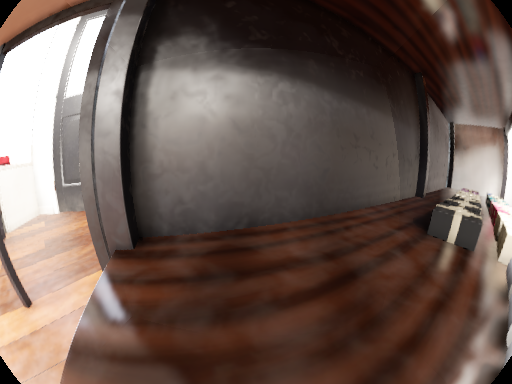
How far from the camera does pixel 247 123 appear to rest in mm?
284

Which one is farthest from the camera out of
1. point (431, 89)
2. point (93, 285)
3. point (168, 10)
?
point (431, 89)

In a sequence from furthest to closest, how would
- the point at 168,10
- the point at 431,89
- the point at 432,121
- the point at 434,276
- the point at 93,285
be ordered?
the point at 432,121, the point at 431,89, the point at 93,285, the point at 168,10, the point at 434,276

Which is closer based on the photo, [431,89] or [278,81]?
[278,81]

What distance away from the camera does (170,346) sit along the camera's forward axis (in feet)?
0.27

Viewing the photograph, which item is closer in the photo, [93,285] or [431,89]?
[93,285]

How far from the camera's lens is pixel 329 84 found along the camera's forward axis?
32.7 cm

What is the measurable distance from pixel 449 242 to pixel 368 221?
17.8 centimetres

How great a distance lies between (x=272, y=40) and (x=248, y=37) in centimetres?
4.9

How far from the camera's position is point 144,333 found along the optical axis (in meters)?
0.09

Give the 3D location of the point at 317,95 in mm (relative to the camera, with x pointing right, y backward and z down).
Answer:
(124, -321, -195)

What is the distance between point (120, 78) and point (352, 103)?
0.45 meters

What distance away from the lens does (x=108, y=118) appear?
0.16 metres

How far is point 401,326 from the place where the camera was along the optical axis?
3.25 inches

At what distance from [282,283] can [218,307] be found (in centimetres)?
6.5

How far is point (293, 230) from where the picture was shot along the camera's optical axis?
286mm

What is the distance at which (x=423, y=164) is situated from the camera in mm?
507

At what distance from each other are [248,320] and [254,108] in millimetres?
289

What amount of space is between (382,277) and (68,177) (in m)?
1.94

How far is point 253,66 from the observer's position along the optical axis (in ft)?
0.87

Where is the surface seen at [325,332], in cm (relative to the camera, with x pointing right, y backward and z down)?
(5.0, -9.8, 10.1)

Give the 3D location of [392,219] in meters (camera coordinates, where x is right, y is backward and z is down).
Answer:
(0.296, -0.318, 0.060)

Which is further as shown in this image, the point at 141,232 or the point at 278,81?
the point at 278,81
